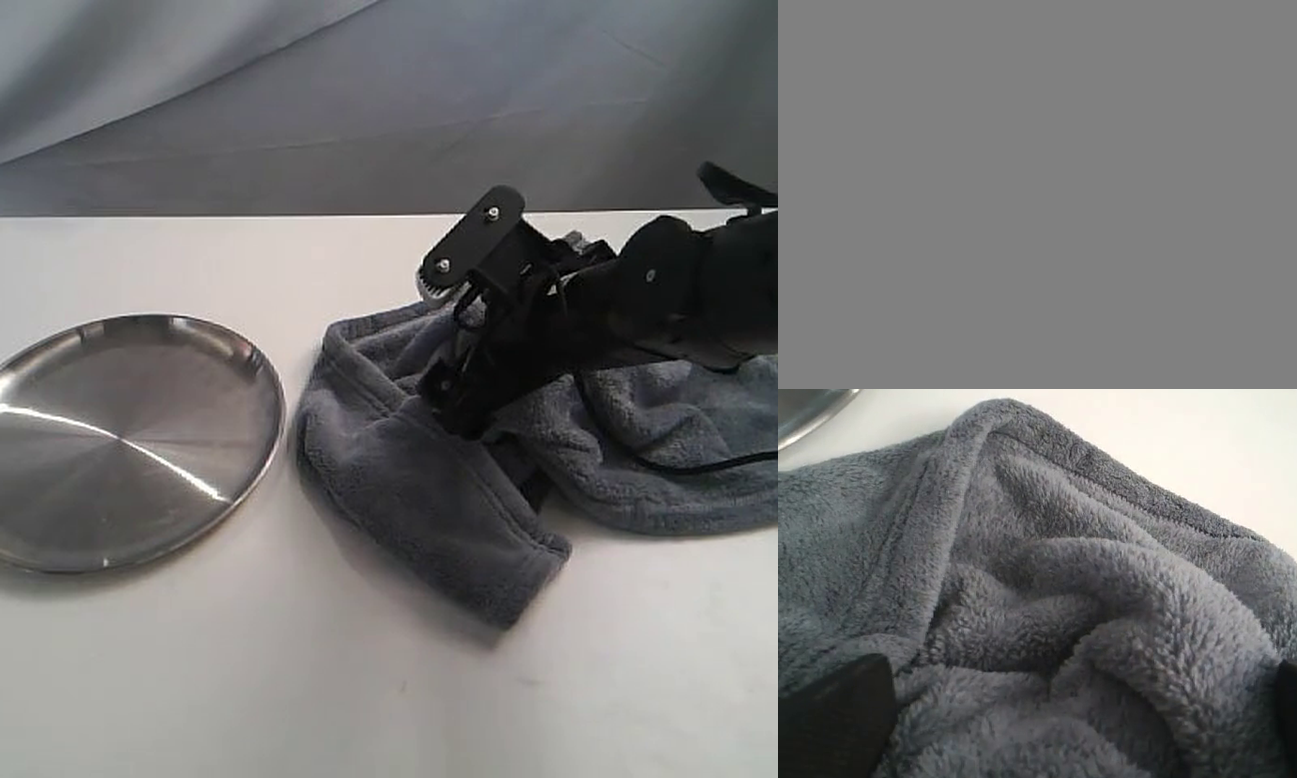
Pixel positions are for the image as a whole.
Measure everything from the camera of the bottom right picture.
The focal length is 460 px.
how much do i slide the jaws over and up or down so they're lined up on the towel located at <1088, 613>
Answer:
Right by 0.2 cm and up by 1.1 cm
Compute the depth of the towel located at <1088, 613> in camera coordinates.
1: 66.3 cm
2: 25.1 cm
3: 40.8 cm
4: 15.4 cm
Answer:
4
